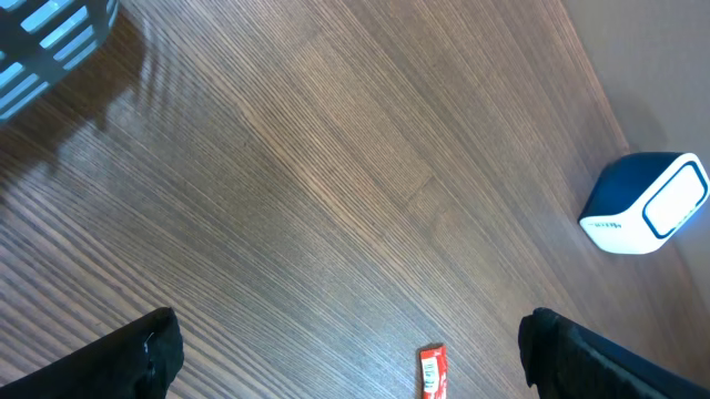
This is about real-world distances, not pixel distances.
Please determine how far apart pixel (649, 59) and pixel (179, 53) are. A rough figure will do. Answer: 0.50 metres.
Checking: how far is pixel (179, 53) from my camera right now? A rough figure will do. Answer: 0.25 metres.
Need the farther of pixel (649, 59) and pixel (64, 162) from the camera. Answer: Pixel (649, 59).
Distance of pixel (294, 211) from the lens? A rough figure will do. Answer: 0.29 metres.
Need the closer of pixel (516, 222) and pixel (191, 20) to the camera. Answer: Pixel (191, 20).
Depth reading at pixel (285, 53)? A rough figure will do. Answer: 0.28 metres.
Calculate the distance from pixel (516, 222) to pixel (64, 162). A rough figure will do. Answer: 0.41 metres.
